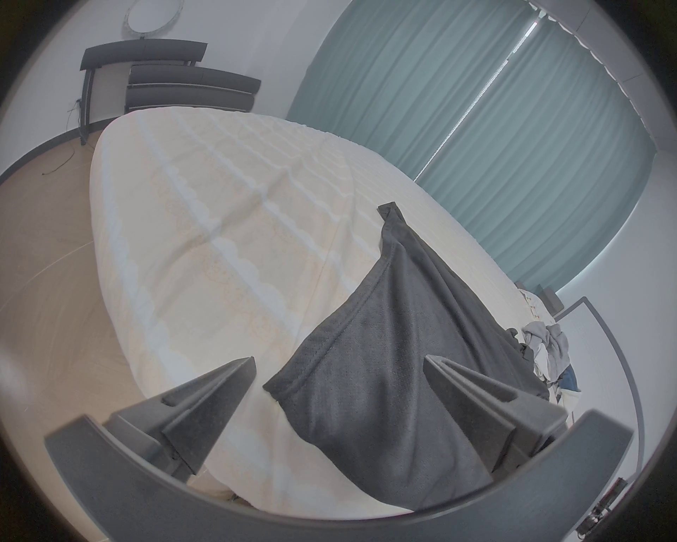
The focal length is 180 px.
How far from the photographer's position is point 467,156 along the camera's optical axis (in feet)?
3.60

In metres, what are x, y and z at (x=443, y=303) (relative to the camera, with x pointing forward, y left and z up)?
(0.231, -0.146, -0.045)

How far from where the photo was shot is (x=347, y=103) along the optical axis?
134.5cm

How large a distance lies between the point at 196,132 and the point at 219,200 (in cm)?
22.1

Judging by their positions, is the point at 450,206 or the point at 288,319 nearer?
the point at 288,319

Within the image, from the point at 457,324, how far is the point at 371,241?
0.540 ft

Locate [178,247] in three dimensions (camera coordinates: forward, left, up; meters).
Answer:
(0.110, 0.120, 0.018)

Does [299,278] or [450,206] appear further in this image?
[450,206]

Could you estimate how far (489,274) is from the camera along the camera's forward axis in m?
0.63

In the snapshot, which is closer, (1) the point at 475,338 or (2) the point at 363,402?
(2) the point at 363,402

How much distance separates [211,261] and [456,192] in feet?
5.56

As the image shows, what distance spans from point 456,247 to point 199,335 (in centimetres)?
64.6

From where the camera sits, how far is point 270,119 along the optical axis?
1.420 ft

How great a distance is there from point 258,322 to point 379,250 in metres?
0.18

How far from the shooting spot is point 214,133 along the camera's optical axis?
0.782ft

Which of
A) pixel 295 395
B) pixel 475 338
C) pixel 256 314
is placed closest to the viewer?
pixel 295 395

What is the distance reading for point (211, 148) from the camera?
0.21 metres

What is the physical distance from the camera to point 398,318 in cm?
16.4

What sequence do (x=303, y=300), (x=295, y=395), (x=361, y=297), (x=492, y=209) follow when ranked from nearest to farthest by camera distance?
1. (x=295, y=395)
2. (x=303, y=300)
3. (x=361, y=297)
4. (x=492, y=209)

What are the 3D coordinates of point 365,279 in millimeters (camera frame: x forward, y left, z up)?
(185, -28, -8)

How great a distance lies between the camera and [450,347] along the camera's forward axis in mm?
180

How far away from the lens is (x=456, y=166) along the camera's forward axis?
1.18 metres

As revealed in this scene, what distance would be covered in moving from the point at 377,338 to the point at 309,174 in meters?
0.28
